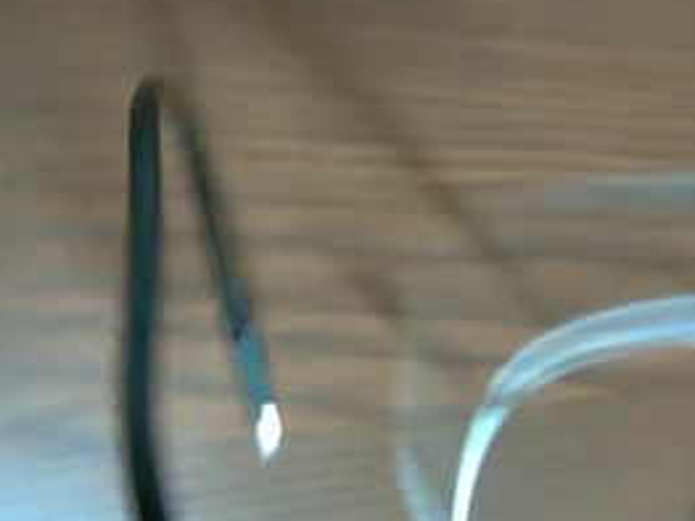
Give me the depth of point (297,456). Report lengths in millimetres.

270

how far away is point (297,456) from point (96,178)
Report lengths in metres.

0.104

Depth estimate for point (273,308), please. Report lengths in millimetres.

264

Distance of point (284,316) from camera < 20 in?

yes

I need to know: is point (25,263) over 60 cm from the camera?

no

